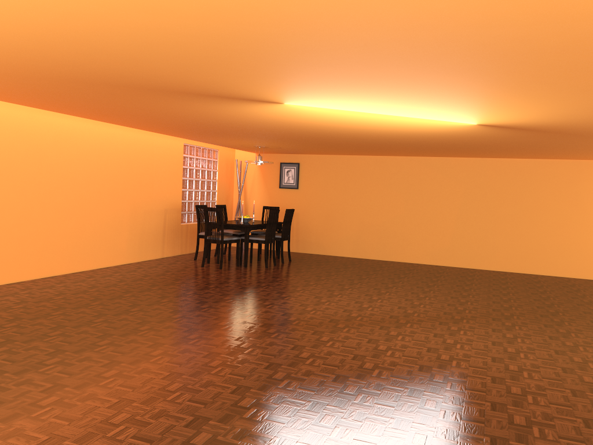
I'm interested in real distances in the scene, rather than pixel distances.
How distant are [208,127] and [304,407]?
3.81 metres

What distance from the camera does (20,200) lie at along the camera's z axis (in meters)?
5.20

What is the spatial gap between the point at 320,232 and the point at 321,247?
0.25m

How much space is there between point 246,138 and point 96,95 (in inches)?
113

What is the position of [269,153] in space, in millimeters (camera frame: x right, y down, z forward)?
(-474, -1217, 9031)

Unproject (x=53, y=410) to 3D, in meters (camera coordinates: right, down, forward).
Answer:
(-1.11, 0.86, 2.34)

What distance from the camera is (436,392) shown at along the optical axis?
2.79 meters

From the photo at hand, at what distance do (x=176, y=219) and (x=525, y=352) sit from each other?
5477mm

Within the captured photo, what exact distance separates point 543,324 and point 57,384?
12.6 feet

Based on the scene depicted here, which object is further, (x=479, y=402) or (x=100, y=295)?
(x=100, y=295)

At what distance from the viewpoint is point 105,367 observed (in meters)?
2.93

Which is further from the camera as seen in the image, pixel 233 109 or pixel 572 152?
pixel 572 152

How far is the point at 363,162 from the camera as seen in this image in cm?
854

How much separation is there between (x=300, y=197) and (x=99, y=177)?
3697 millimetres

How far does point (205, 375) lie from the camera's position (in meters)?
2.88

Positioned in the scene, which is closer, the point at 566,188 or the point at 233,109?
the point at 233,109

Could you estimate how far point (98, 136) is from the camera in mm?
6155

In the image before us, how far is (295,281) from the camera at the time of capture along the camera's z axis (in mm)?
6034

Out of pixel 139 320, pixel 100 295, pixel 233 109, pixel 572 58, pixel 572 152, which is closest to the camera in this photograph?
pixel 572 58

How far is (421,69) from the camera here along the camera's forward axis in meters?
2.67

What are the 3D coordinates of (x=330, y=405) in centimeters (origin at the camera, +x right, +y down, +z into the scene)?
(17, 91, 255)

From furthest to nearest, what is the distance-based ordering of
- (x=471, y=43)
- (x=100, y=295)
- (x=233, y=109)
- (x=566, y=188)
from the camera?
(x=566, y=188), (x=100, y=295), (x=233, y=109), (x=471, y=43)

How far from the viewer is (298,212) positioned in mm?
8990
